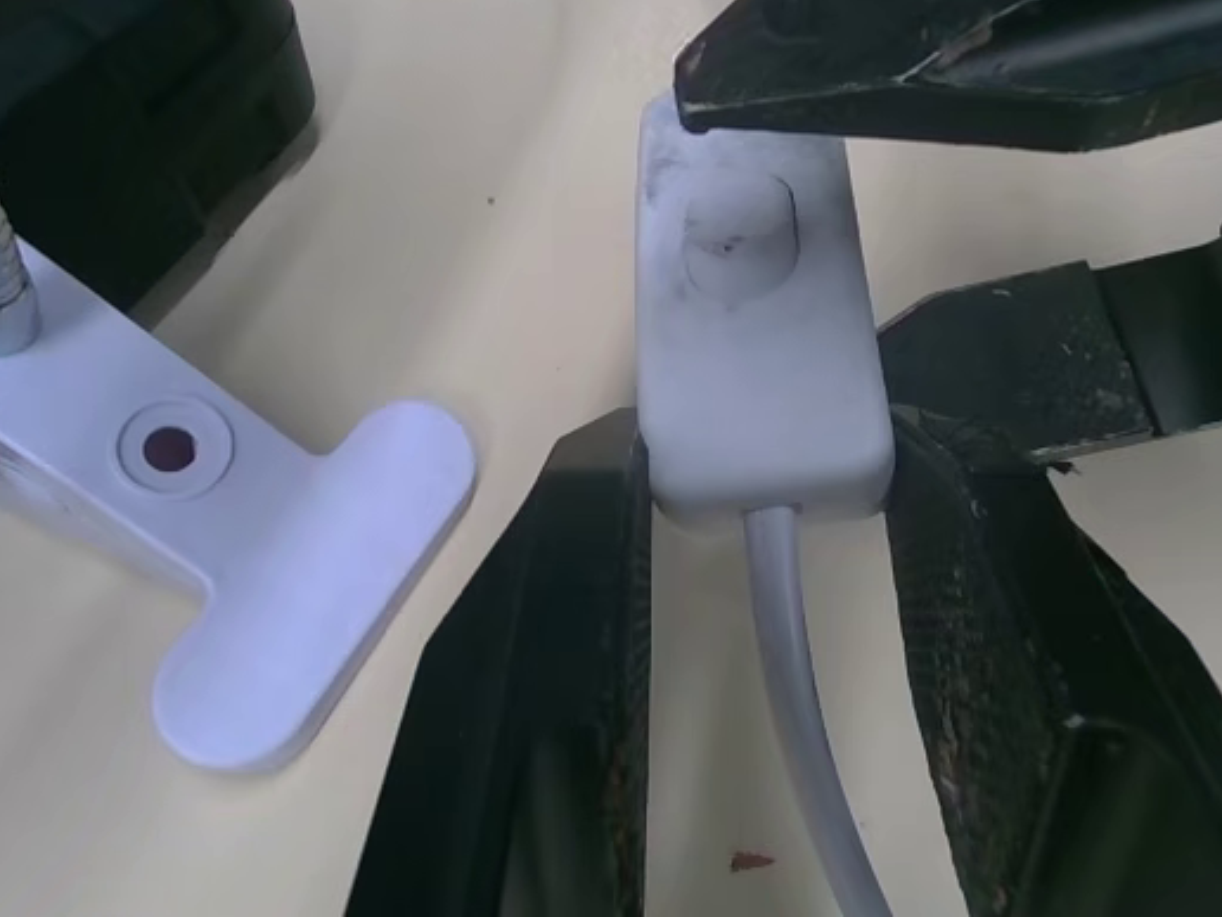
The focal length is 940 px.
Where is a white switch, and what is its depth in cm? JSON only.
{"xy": [749, 337], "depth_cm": 9.1}
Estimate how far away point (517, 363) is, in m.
0.219
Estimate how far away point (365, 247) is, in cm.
24.3
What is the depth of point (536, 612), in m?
0.066
